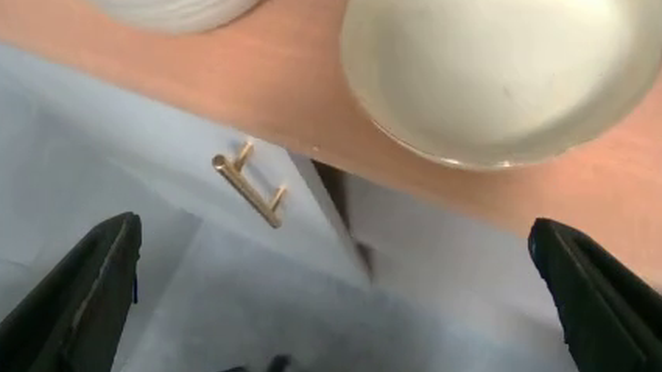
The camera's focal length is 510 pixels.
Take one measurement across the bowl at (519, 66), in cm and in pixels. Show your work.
True size ≈ 13.9 cm
Endpoints: (343, 66), (661, 66)
Size in the image = 661 - 343 = 318 px
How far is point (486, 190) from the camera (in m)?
0.23
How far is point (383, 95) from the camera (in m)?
0.26
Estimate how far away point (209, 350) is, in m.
1.05
